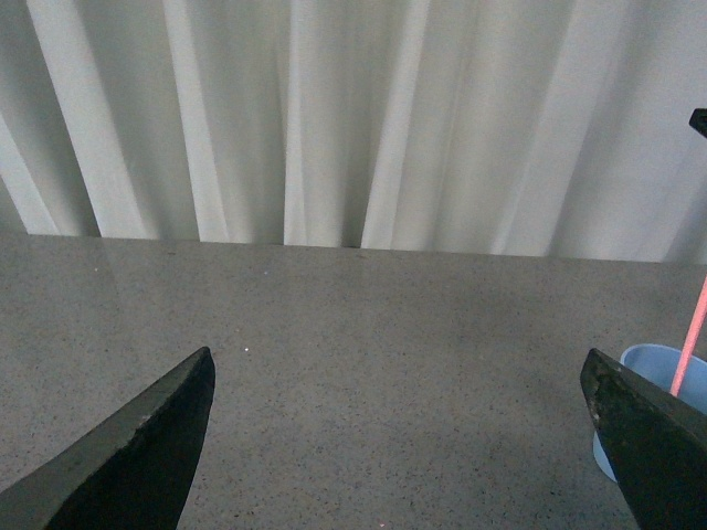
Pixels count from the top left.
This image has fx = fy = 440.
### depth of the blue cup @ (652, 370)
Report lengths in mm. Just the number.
357

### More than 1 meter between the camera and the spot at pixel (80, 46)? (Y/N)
N

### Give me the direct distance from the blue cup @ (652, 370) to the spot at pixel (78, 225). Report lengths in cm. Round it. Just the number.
77

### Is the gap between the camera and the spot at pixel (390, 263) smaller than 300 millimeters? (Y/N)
N

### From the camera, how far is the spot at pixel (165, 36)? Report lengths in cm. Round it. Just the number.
53

